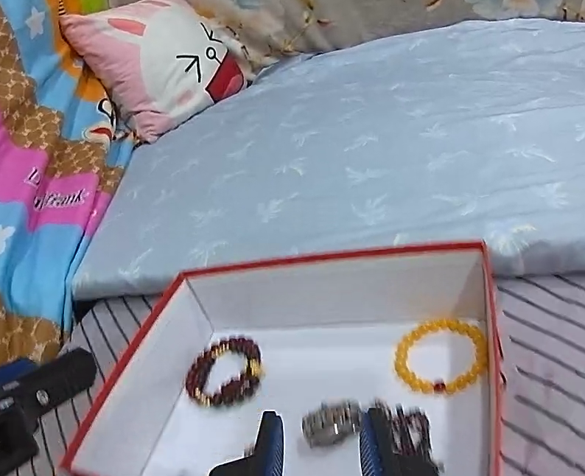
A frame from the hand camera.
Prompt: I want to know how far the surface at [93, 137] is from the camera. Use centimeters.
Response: roughly 75.5 cm

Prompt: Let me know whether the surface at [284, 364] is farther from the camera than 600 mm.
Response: no

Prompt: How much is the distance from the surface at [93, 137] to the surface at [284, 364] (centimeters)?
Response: roughly 62.4 cm

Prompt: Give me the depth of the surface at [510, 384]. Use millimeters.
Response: roughly 244 mm

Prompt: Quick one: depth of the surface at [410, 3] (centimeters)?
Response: roughly 93.1 cm

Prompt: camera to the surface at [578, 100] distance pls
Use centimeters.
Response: roughly 51.3 cm

